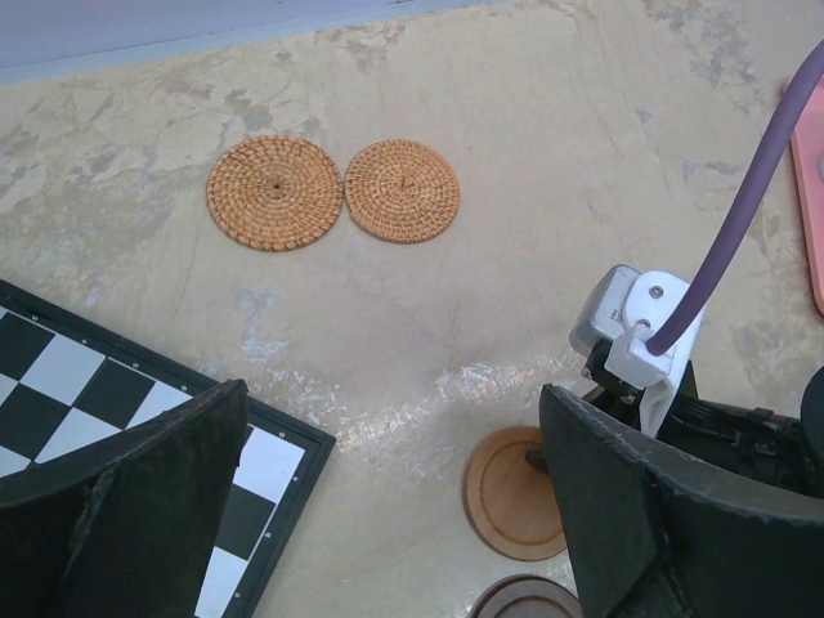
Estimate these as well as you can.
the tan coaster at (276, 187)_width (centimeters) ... 10.6
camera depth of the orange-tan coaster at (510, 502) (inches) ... 13.7
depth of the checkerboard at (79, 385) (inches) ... 12.4
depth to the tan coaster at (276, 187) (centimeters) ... 40.3
